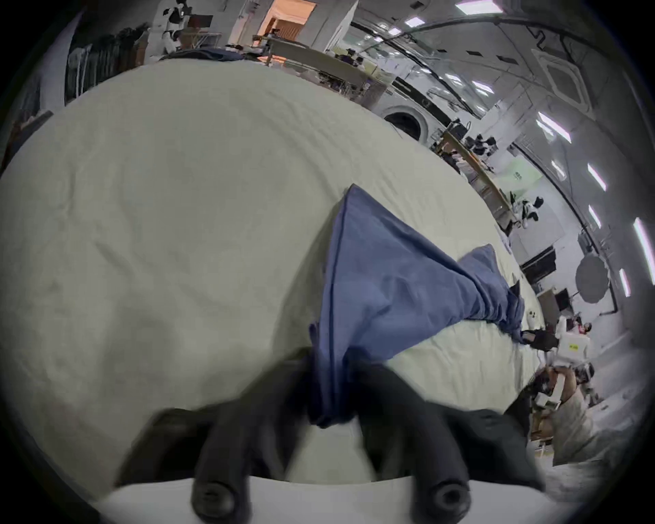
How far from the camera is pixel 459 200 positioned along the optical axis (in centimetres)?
57.9

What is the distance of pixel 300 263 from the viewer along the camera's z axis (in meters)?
0.149

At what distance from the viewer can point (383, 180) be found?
0.305 m

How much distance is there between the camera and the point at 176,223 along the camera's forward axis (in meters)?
0.110

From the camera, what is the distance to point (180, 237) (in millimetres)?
108

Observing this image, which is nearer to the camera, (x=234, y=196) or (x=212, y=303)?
(x=212, y=303)

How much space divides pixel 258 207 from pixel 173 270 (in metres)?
0.085

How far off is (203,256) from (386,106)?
1.575 metres

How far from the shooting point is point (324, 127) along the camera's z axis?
1.019 feet

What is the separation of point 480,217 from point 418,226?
67.5cm

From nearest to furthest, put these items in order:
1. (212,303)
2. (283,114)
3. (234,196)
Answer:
(212,303)
(234,196)
(283,114)

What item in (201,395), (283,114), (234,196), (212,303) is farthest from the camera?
(283,114)

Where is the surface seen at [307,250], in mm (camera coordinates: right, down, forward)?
(-17, -10, 158)

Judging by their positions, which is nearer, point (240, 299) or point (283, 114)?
point (240, 299)

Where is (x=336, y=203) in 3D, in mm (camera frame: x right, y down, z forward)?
(10, -63, 201)

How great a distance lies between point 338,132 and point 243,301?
36.6cm

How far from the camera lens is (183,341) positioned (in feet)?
0.279

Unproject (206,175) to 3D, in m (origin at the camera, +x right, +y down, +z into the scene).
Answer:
(-0.107, -0.077, 0.140)

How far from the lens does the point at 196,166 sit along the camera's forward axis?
5.43 inches

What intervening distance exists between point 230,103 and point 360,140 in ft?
0.886

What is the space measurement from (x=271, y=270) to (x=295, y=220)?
0.054 metres

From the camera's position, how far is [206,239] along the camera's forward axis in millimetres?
118
